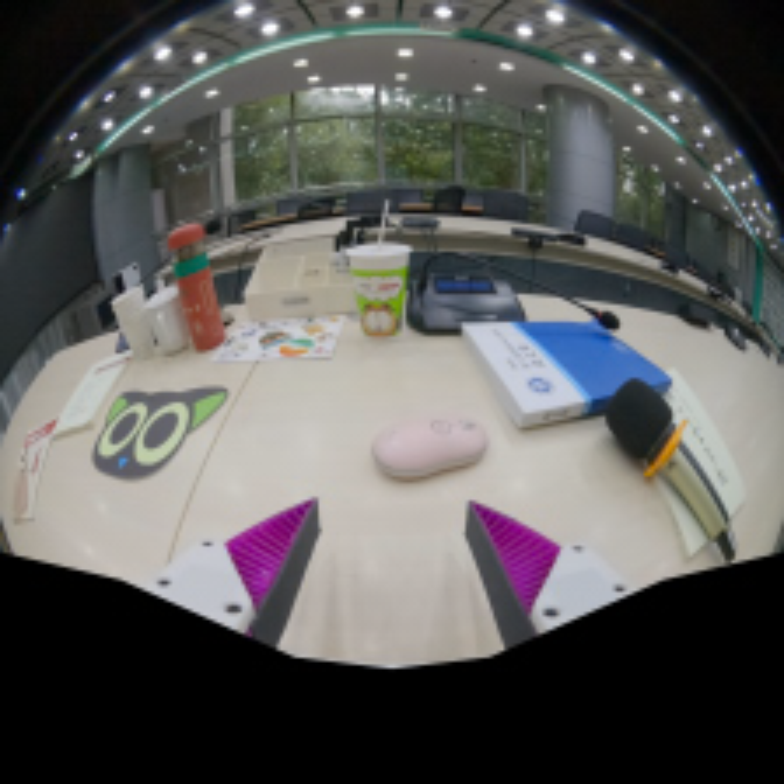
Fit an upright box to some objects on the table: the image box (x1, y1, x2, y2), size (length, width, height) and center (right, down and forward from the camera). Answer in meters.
- pink computer mouse: [371, 416, 486, 480], [0.099, 0.044, 0.031], [0.034, 0.051, 0.264] m

